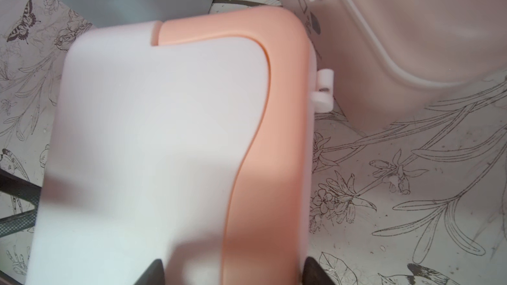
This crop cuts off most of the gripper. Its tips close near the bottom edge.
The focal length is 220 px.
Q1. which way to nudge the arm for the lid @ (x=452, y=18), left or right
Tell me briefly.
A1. Measured against the claw, the lid @ (x=452, y=18) lies right.

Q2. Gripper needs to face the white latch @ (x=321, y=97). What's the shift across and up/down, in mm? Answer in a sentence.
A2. To aim the arm at the white latch @ (x=321, y=97), jog it 40 mm to the right and 63 mm up.

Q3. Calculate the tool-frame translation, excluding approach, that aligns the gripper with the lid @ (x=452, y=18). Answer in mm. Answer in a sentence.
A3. Move the gripper 81 mm to the right and 92 mm up.

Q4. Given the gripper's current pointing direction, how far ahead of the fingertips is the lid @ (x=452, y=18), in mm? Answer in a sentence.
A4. Moving straight along its axis, the tool tip reaches the level of the lid @ (x=452, y=18) after 31 mm.

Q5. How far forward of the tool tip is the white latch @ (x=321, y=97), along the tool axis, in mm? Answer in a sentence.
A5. Ignoring sideways offset, the white latch @ (x=321, y=97) is ahead of the fingertips along the tool axis by 37 mm.

